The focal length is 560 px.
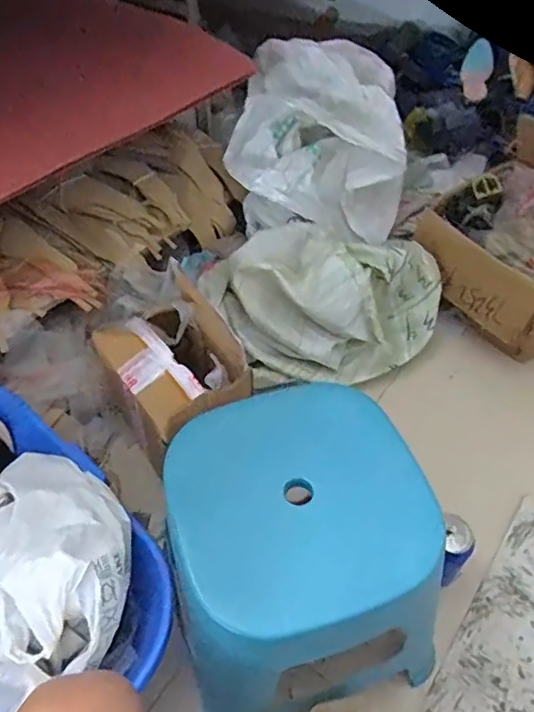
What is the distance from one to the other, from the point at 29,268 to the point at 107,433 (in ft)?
1.03

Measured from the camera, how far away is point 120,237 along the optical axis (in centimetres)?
108.1

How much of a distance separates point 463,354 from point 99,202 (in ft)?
2.48

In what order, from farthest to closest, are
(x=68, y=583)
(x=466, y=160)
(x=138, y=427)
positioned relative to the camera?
(x=466, y=160) > (x=138, y=427) > (x=68, y=583)

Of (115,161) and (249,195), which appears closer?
(115,161)

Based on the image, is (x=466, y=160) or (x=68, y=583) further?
(x=466, y=160)

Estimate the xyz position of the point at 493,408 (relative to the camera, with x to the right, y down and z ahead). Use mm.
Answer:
(402, 93, 987)

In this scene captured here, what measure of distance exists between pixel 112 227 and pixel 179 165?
235 mm

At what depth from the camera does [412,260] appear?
1.05 metres

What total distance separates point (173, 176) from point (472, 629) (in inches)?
38.91

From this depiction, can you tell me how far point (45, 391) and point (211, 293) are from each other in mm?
331

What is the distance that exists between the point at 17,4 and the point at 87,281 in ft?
1.53

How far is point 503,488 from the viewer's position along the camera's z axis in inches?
34.85

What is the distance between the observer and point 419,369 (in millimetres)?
1038

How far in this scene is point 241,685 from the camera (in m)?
0.56

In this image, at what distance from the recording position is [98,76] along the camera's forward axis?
1.10 meters

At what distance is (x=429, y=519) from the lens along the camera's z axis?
52.7 centimetres

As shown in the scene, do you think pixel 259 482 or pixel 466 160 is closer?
pixel 259 482

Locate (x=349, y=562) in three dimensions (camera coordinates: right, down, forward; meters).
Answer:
(0.077, 0.193, 0.520)

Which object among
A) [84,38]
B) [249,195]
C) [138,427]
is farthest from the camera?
[249,195]

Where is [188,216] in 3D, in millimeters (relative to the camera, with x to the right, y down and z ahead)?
(-164, -292, 1165)

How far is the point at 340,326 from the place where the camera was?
959 mm

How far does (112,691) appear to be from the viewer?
0.46 meters
